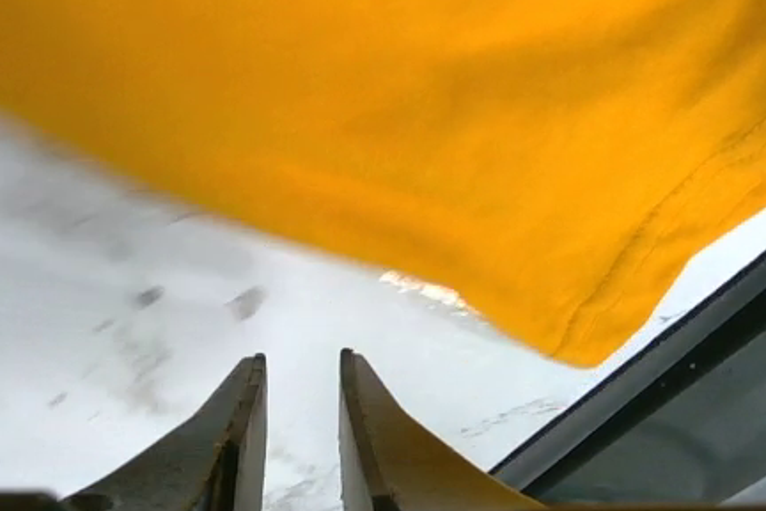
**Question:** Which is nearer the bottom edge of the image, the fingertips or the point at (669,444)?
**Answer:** the point at (669,444)

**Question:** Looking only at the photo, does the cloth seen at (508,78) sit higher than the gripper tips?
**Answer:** yes

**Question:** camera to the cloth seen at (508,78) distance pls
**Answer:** 13.5 centimetres

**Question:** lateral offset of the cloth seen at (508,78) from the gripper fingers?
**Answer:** right 4.1 centimetres

